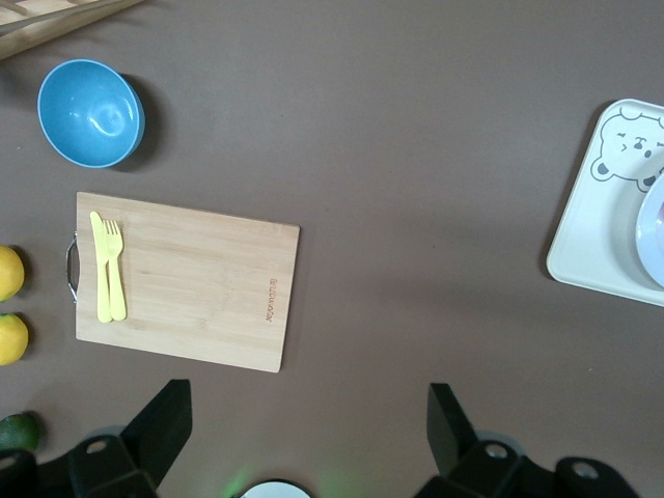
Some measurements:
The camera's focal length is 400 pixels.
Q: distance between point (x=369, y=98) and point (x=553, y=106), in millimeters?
Around 256mm.
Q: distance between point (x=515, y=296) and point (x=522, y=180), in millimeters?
Around 176mm.
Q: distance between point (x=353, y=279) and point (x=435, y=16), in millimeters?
Around 382mm.
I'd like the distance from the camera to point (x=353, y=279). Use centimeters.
Around 61.6cm.
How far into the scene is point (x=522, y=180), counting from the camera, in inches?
Around 22.7in.
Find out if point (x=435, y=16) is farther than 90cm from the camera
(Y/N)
N.
